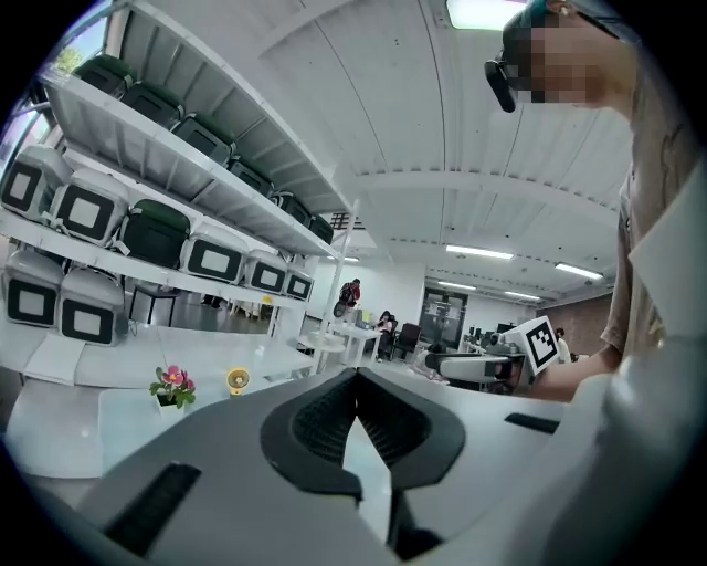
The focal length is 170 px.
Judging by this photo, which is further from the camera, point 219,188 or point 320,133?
point 320,133

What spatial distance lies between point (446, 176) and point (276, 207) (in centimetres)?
208.0

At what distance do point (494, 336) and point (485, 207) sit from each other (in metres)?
2.813

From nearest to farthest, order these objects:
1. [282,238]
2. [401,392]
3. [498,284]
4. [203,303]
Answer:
[401,392] < [282,238] < [203,303] < [498,284]

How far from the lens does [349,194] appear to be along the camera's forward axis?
235.8 centimetres

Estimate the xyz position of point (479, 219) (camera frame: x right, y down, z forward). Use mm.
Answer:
(2129, -1093, 2343)

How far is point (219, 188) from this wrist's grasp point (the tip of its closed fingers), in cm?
92.7

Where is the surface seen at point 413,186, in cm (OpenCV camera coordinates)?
(79.1, -130.8, 198.4)

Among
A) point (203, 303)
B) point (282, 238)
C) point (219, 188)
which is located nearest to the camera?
point (219, 188)

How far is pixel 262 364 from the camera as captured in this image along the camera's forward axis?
2.831 feet

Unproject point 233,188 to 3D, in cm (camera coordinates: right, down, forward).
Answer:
(-49.7, -39.2, 54.2)

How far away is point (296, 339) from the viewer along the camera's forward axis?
152.1cm

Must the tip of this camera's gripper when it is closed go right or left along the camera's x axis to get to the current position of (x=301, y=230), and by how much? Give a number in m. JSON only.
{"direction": "left", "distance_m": 0.318}

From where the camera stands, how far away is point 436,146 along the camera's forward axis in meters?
1.466

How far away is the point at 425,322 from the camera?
18.487 ft

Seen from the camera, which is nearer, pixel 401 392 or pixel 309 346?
pixel 401 392

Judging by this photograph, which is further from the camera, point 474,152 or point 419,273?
point 419,273

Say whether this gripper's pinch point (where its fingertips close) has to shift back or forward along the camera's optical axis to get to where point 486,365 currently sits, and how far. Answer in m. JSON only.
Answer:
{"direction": "forward", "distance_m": 0.094}

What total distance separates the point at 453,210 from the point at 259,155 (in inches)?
110.13

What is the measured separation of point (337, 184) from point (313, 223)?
3.545 feet

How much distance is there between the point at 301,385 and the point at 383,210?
334.4cm

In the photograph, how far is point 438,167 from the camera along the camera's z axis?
5.745ft

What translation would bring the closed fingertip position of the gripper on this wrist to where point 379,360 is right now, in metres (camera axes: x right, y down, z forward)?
(0.571, 1.755, 3.557)

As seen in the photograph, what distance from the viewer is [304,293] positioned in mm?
1371

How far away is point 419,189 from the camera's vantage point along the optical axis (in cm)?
224.3

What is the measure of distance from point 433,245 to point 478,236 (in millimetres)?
1099

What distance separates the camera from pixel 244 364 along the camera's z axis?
30.47 inches
